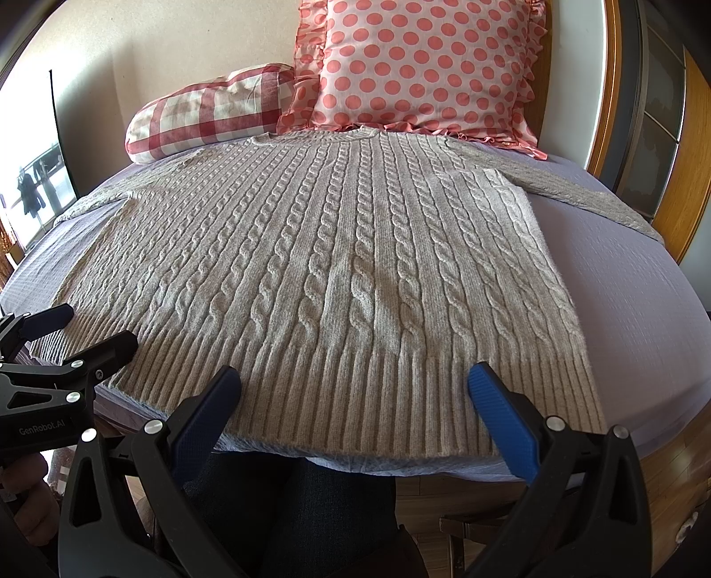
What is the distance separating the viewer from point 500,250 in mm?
176

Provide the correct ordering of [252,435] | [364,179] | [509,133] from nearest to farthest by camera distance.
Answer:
[252,435]
[364,179]
[509,133]

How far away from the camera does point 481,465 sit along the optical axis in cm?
9.0

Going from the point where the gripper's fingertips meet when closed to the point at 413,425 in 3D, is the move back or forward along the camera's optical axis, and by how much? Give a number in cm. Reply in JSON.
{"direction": "back", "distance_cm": 3.3}

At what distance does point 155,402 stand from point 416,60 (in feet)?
1.873

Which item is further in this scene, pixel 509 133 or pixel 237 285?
pixel 509 133

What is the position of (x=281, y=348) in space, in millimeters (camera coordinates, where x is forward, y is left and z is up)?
(123, 35, -27)

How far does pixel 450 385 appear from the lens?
0.355 ft

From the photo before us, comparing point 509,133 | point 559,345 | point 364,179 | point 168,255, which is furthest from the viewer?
point 509,133

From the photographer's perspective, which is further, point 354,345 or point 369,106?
point 369,106

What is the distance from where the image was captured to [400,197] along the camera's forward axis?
0.754 ft

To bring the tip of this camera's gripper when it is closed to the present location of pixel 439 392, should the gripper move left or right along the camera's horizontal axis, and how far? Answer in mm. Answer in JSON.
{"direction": "right", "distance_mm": 35}

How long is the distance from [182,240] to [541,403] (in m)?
0.265

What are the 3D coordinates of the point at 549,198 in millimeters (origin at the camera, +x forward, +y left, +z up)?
(264, -239, 113)

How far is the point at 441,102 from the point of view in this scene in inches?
15.75

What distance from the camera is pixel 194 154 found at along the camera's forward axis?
38.9 centimetres

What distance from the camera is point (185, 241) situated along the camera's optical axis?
0.633ft

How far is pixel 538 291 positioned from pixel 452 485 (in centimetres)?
70.8

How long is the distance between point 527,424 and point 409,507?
2.386ft

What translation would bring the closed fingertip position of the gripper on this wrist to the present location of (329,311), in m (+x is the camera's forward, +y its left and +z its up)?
(0.009, 0.014, 0.026)

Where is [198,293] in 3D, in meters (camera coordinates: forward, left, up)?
(0.149, 0.095, -0.002)

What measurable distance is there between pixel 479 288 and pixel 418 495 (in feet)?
2.298

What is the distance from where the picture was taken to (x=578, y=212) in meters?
0.248

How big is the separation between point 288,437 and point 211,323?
76 mm

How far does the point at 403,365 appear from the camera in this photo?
0.380 ft

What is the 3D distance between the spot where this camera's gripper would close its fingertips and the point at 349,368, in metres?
0.014
